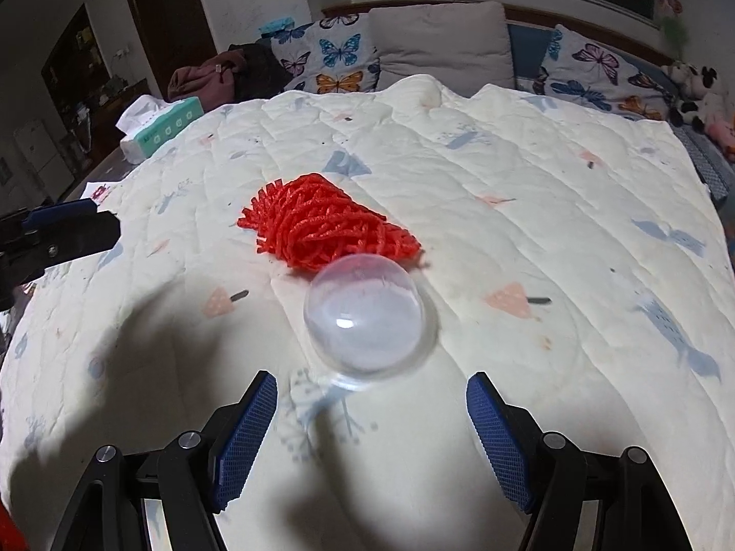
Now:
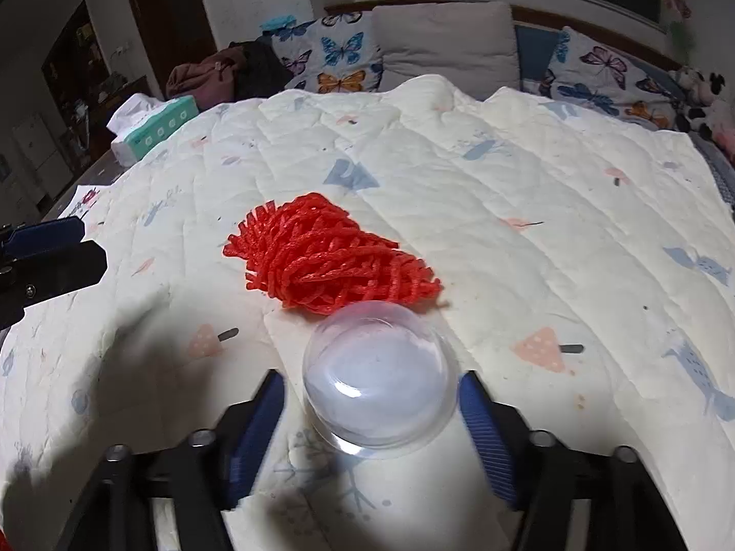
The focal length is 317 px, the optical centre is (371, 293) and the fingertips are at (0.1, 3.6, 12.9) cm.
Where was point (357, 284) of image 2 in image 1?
[349, 243]
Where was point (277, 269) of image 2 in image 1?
[284, 231]
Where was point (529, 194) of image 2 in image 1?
[505, 176]
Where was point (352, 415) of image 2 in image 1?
[344, 349]
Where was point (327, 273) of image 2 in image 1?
[324, 233]
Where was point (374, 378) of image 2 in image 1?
[363, 317]
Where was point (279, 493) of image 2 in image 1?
[280, 426]
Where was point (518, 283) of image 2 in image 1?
[491, 248]
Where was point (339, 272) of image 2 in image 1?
[334, 232]
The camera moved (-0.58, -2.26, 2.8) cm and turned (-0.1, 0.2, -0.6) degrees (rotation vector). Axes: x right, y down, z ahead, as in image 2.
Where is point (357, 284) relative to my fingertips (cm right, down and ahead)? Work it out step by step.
Match in image 1: (349, 243)
Lens distortion: small
Without the rotation = (349, 243) rotated by (0.1, -0.2, 0.6) degrees = (348, 242)
Disparity in y = 242 - 284 = -42 px
Pixels from centre = 242 - 293 = -51 px
Depth = (focal length * move down - pixels from centre * move ahead) / disparity = (317 * (-2.26) - (-51) * 2.8) / (-42) = (-716.42 - (-142.8)) / (-42) = -573.62 / (-42) = 13.7 cm
Right of the camera = (x - centre x) * depth / focal length = (357 - 371) * 13.7 / 317 = -0.6 cm
Down from the camera = (y - centre y) * depth / focal length = (284 - 293) * 13.7 / 317 = -0.4 cm
From the fingertips = (right, down, depth) - fingertips = (-0.6, -0.4, 13.7) - (0.1, 3.6, 12.9) = (-0.7, -4.0, 0.8) cm
Between the fingers? no
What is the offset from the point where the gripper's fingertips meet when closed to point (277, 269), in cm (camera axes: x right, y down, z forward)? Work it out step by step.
Match in image 1: (284, 231)
Lens distortion: small
Without the rotation = (284, 231) rotated by (0.1, -0.2, 0.6) degrees = (283, 229)
Disparity in y = 229 - 269 = -40 px
Pixels from centre = 229 - 293 = -64 px
Depth = (focal length * move down - pixels from centre * move ahead) / disparity = (317 * (-2.26) - (-64) * 2.8) / (-40) = (-716.42 - (-179.2)) / (-40) = -537.22 / (-40) = 13.4 cm
Right of the camera = (x - centre x) * depth / focal length = (277 - 371) * 13.4 / 317 = -4.0 cm
Down from the camera = (y - centre y) * depth / focal length = (269 - 293) * 13.4 / 317 = -1.0 cm
From the fingertips = (right, down, depth) - fingertips = (-4.0, -1.0, 13.4) - (0.1, 3.6, 12.9) = (-4.1, -4.6, 0.5) cm
Between the fingers? no
